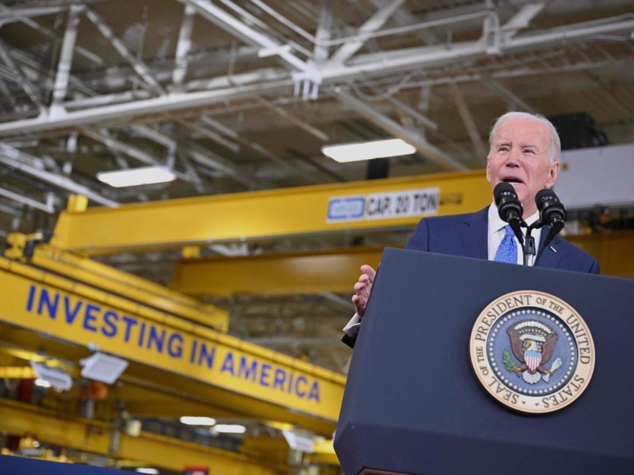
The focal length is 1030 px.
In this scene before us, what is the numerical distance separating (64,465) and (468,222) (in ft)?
3.64

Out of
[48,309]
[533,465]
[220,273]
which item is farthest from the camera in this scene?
[220,273]

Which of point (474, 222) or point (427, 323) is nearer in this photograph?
point (427, 323)

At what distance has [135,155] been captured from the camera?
15.0 m

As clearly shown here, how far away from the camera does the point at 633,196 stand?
329 inches

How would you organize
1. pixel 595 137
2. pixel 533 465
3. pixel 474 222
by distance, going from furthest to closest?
1. pixel 595 137
2. pixel 474 222
3. pixel 533 465

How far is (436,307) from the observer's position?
191 cm

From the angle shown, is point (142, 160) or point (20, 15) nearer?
point (20, 15)

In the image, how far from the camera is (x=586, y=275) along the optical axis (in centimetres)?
193

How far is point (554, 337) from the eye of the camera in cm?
186

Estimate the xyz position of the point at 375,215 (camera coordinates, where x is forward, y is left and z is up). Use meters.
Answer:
(9.91, -0.57, 0.21)

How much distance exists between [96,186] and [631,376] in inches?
645

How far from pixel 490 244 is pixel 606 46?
747 centimetres

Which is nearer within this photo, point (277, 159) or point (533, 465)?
point (533, 465)

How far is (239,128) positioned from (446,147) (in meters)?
3.02

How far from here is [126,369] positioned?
12.6 metres

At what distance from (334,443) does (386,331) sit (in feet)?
0.97

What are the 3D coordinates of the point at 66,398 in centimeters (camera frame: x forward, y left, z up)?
(1808, 442, -284)

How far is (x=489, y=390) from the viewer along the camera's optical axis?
5.98ft

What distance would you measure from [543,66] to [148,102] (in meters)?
4.29

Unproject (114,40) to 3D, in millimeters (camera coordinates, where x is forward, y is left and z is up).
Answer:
(11617, 2288, 2230)

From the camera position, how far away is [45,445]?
20.2m

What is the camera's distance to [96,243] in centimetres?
1193
